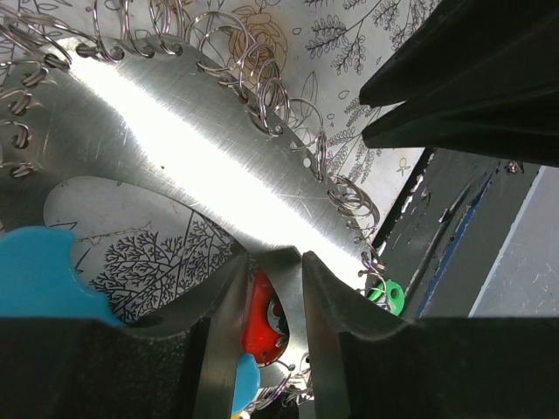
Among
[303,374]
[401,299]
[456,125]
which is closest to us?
[456,125]

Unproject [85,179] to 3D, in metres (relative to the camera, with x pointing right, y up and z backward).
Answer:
(-0.067, 0.012, -0.114)

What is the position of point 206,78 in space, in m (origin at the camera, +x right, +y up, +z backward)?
(-0.028, 0.050, -0.125)

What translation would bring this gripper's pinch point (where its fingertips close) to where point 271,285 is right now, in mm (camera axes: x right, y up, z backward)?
(-1, -14, -5)

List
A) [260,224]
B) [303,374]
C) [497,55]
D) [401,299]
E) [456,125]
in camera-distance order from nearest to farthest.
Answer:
1. [497,55]
2. [456,125]
3. [260,224]
4. [303,374]
5. [401,299]

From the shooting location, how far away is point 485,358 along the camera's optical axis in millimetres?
32

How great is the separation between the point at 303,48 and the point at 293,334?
5.17 inches

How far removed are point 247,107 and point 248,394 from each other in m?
0.121

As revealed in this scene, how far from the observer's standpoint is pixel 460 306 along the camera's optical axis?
0.248 m

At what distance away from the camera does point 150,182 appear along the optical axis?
4.84 inches

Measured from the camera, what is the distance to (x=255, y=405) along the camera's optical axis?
0.544 feet

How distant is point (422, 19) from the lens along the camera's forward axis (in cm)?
18.2

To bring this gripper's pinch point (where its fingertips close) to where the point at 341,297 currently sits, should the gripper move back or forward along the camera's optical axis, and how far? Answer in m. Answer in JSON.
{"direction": "back", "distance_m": 0.056}

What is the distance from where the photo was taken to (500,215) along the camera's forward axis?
25.5 centimetres

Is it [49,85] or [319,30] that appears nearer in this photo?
[49,85]

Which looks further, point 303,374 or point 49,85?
point 303,374

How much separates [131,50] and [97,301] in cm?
8.5

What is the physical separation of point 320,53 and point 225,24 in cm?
4.6

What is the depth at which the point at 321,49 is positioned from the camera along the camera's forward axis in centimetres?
15.3

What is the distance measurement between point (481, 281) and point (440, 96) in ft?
0.670

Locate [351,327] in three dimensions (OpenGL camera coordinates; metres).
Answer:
(0.014, -0.023, -0.069)

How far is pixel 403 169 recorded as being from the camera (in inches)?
7.70

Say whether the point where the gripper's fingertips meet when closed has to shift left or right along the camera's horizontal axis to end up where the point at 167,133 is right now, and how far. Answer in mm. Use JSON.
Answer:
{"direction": "left", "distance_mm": 37}

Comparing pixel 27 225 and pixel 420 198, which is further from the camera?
pixel 420 198

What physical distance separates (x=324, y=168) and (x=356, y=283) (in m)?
0.061

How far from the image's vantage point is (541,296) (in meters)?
0.324

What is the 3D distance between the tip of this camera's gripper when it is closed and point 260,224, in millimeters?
15
